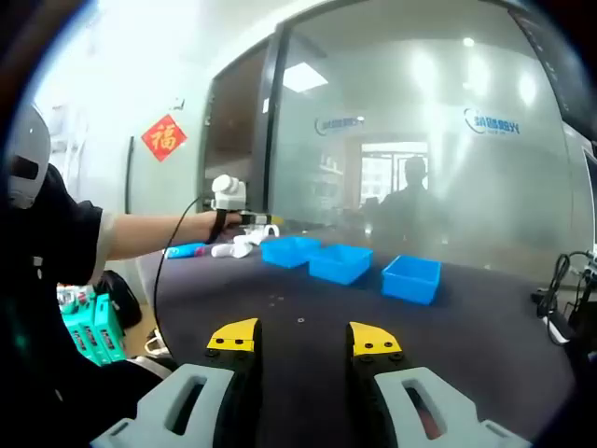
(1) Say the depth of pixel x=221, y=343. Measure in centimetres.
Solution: The camera is 7.4 cm from pixel x=221, y=343.
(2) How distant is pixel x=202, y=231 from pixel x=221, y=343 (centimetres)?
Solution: Approximately 34.2 cm.
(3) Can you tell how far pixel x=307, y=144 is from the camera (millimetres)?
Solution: Depth: 868 mm.
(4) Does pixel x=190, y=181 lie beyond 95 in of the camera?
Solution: No
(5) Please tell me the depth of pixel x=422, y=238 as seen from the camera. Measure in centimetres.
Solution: About 62.7 cm.
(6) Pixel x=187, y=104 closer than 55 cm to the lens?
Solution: No
